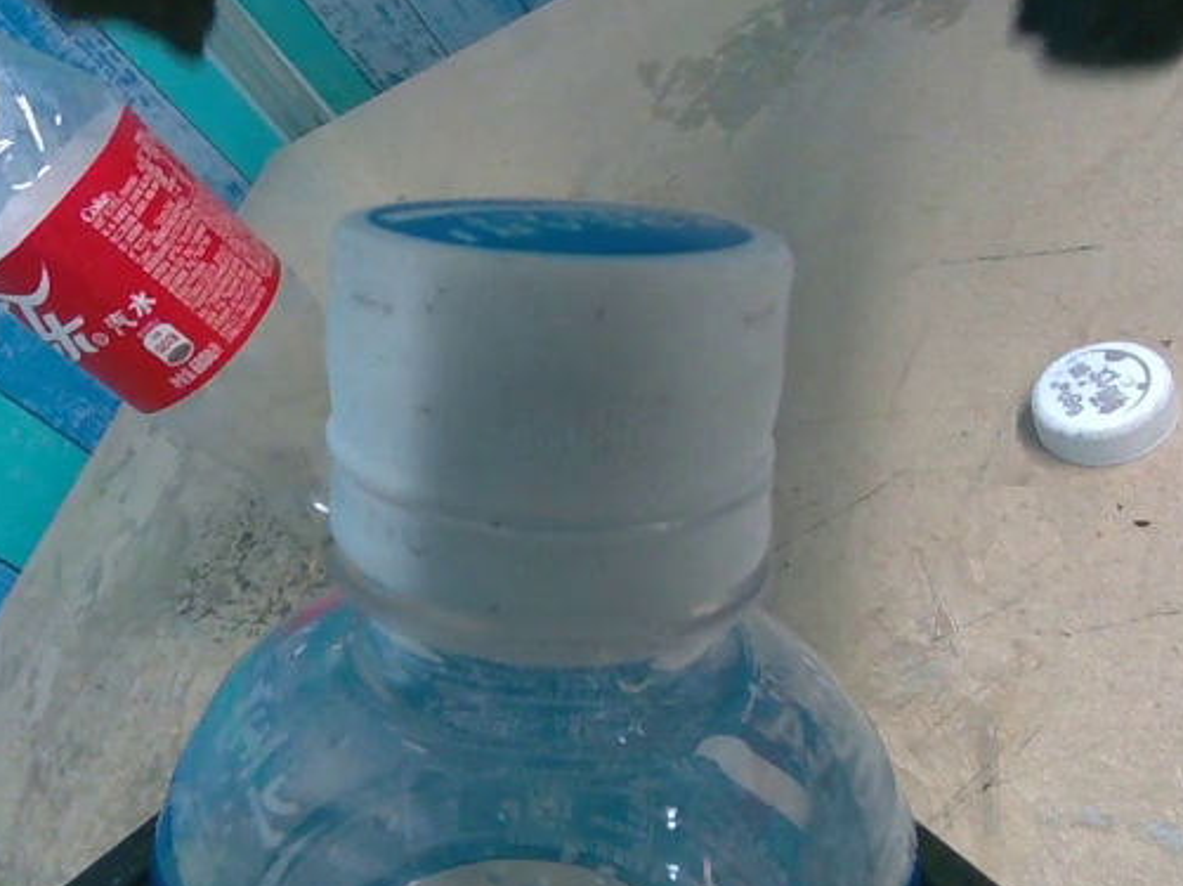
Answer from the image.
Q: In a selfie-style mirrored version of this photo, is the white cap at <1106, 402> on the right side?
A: No
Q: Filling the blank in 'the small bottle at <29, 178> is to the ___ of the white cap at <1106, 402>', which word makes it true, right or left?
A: Left
